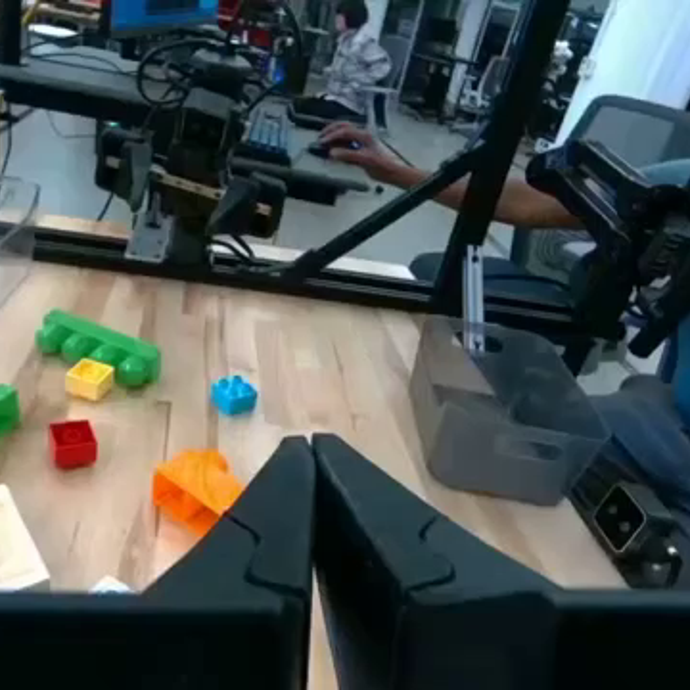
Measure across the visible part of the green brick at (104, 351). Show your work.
Physical size ≈ 12.4 cm
Edges: (43, 327), (157, 373)
Apparent size = √((157 - 43)² + (373 - 327)²) = 123 px
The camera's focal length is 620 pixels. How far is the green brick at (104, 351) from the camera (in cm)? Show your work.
Depth = focal length · physical size / apparent size = 620 · 12.4 / 123 = 62.5 cm
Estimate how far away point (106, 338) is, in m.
0.596
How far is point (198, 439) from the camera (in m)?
0.538
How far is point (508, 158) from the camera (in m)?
0.754
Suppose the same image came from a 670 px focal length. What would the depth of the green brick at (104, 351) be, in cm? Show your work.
Depth = focal length · physical size / apparent size = 670 · 12.4 / 123 = 67.5 cm
